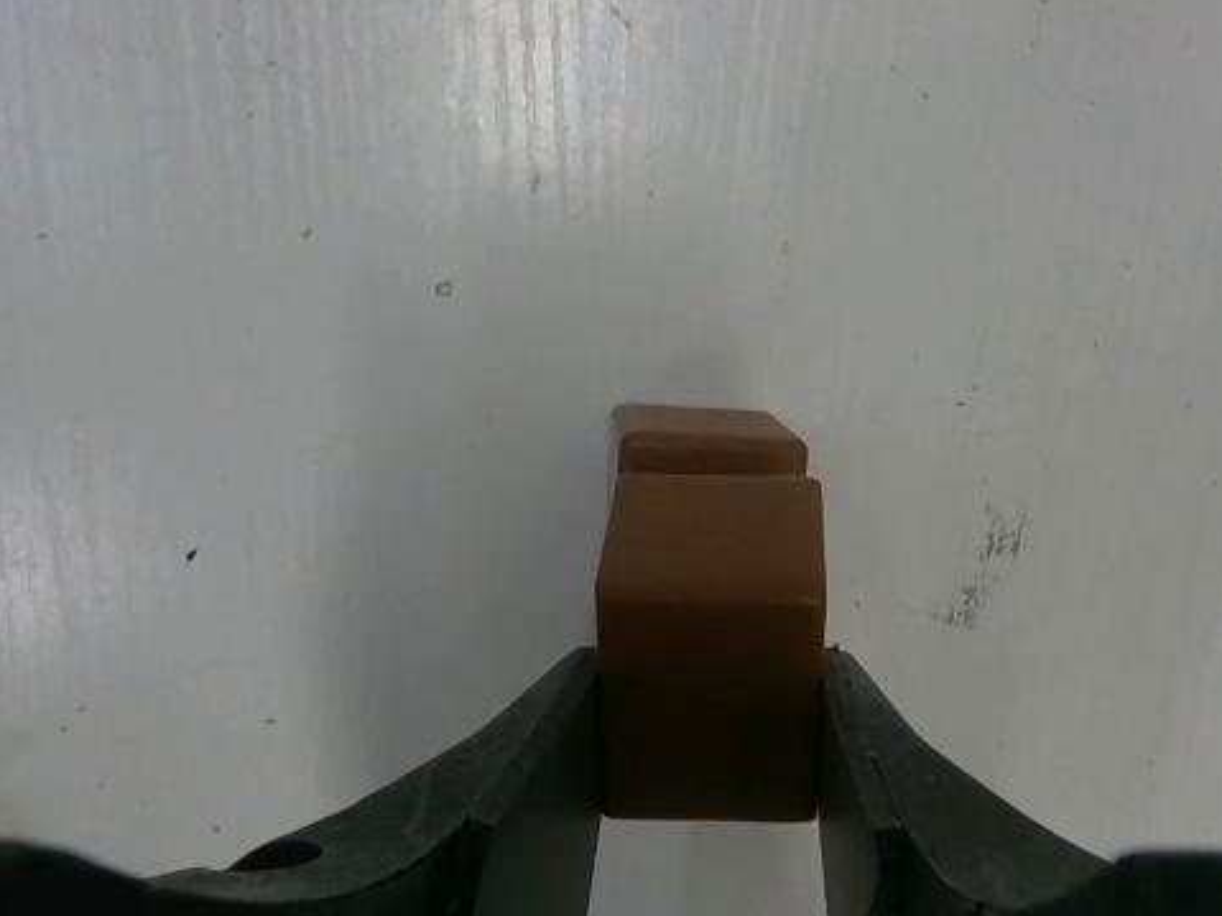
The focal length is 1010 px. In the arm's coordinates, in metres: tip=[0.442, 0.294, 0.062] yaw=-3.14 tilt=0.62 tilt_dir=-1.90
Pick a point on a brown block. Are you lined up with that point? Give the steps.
Brown block: pixel (713, 557)
Where the gripper would land if lowered vertically: (710, 672)
Error right in the picture ≈ -0.002 m
Error up in the picture ≈ 0.022 m
Picture right, in the arm's axes = (cos(yaw), sin(yaw)) = (cos(-3.14), sin(-3.14)) = (-1.000, -0.002)
Picture up, in the arm's axes = (-sin(yaw), cos(yaw)) = (0.002, -1.000)
Move = error right × picture right + error up × picture up = -0.002 × (-1.000, -0.002) + 0.022 × (0.002, -1.000) = (0.002, -0.022) m
Target = tip + move = (0.442, 0.294) + (0.002, -0.022) = (0.444, 0.272) m
Distance to move = √(0.002² + (-0.022)²) = 0.022 m
Lined up (within 0.02 m)? 0.022 ≥ 0.02, so no
